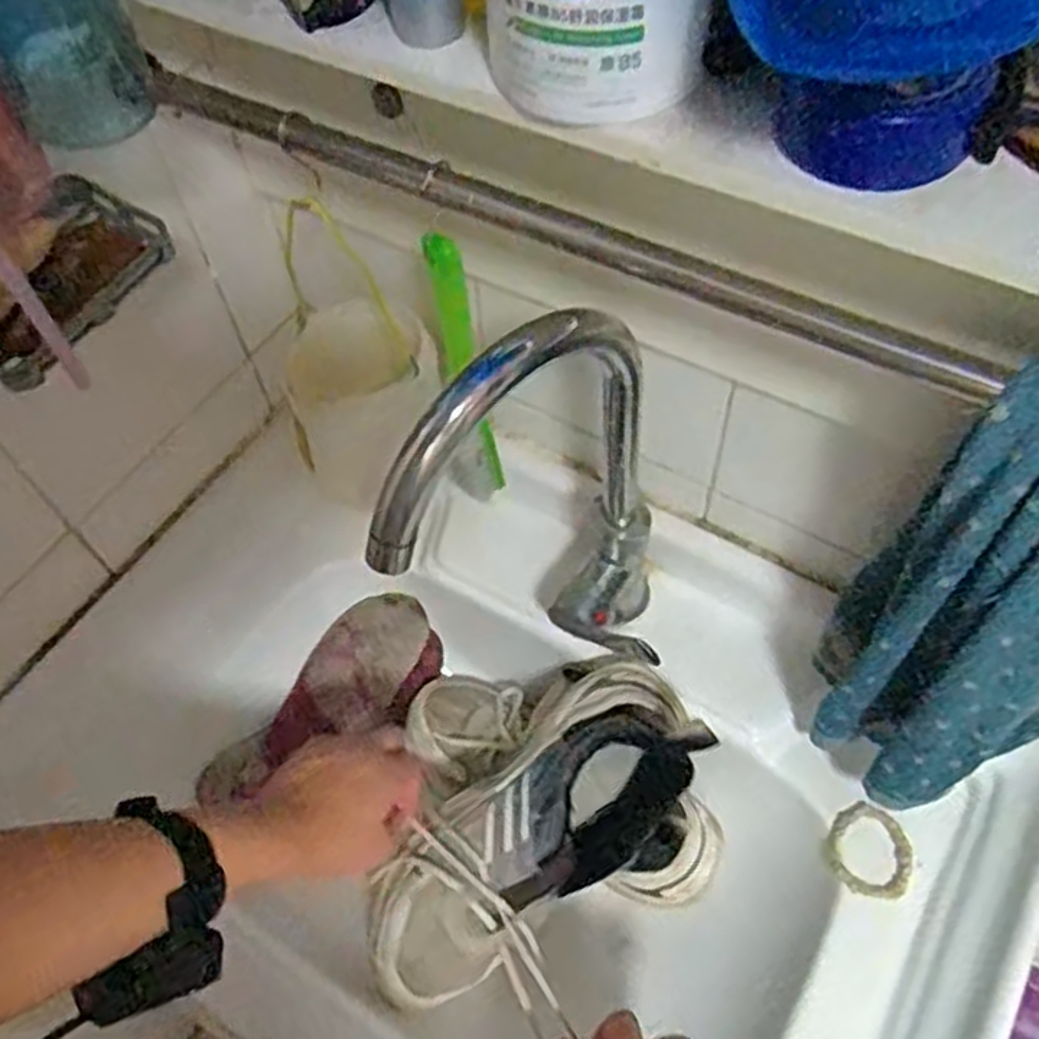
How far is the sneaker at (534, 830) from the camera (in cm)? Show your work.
Edge pixels: (560, 666), (557, 1017)
Physical span parallel to the image plane: about 24.1 cm
Span in pixels = sqrt((560 - 557)^2 + (1017 - 666)^2) = 351 px
Focal length: about 910 px
Depth = focal length * physical span / span in pixels = 910 * 24.1 / 351 = 62.5 cm
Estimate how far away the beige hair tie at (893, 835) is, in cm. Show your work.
Edge pixels: (869, 803), (870, 897)
Physical span parallel to the image plane: about 6.6 cm
Span in pixels = sqrt((870 - 869)^2 + (897 - 803)^2) = 94 px
Depth = focal length * physical span / span in pixels = 910 * 6.6 / 94 = 63.9 cm
